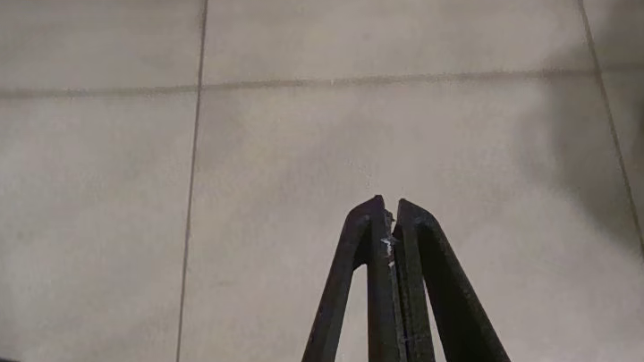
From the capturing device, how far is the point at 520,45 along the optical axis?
0.87 meters

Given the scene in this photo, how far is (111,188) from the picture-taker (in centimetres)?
79.5

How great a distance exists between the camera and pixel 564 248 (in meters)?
0.72

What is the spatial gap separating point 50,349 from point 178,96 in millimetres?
382

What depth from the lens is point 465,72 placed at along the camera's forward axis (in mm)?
854

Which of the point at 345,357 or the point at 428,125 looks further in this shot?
the point at 428,125

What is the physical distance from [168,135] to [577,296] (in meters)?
0.58

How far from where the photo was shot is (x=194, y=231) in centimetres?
76.1

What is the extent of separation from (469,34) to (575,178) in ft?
0.88

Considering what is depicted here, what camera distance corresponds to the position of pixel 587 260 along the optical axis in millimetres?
714

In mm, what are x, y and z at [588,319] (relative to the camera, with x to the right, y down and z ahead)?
(324, 166, 680)

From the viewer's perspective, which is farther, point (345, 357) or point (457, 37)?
point (457, 37)

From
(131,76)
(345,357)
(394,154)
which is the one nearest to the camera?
(345,357)

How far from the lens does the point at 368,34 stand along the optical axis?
2.931 ft

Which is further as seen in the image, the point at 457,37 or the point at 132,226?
the point at 457,37

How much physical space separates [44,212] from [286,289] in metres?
0.34

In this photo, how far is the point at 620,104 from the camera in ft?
2.68

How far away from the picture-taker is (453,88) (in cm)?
84.2

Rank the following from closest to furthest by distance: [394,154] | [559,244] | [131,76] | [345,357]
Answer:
[345,357], [559,244], [394,154], [131,76]

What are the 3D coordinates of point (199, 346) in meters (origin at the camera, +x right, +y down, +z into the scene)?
(-0.146, 0.198, 0.690)

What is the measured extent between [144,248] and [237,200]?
0.13 meters

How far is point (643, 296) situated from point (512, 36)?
41.6cm

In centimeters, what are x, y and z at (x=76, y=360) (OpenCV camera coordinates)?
(-29.4, 21.5, 68.9)
